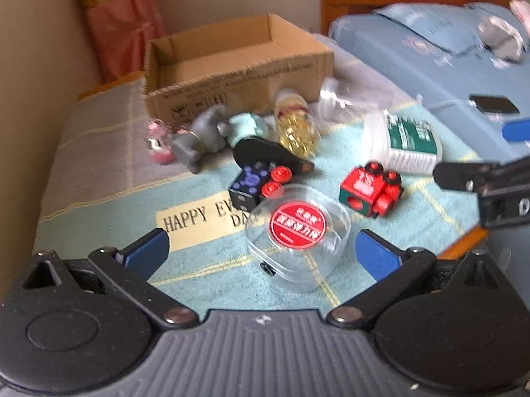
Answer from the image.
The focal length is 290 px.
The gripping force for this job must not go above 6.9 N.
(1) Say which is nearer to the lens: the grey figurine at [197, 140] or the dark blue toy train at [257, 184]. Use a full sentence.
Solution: Comparing the grey figurine at [197, 140] and the dark blue toy train at [257, 184], the smaller distance from the camera belongs to the dark blue toy train.
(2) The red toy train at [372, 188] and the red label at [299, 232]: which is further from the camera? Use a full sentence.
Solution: Between the red toy train at [372, 188] and the red label at [299, 232], the greater distance from the camera belongs to the red toy train.
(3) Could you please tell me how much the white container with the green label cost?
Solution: I'm sorry, but I can't tell its price from the photo.
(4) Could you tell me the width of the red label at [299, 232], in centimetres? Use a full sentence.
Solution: A grasp on the red label at [299, 232] requires a jaw opening of about 4.4 centimeters.
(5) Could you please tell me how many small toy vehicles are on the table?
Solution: Two toy vehicles
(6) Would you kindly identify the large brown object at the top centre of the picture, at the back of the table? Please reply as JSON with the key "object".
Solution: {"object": "open cardboard box"}
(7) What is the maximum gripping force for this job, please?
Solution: 6.9 N
